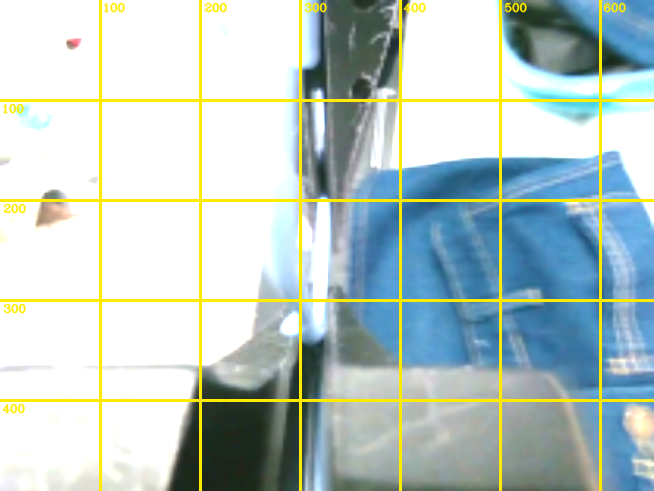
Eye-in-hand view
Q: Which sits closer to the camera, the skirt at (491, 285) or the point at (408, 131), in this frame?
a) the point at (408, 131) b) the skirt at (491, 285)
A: b) the skirt at (491, 285)
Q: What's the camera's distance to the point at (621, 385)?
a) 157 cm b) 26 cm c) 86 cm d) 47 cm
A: b) 26 cm
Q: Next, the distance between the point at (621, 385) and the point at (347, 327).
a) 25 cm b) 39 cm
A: a) 25 cm
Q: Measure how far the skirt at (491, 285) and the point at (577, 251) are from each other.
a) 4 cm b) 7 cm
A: b) 7 cm
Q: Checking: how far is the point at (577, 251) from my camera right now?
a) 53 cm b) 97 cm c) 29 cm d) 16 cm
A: c) 29 cm
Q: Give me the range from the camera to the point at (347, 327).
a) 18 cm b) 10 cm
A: b) 10 cm
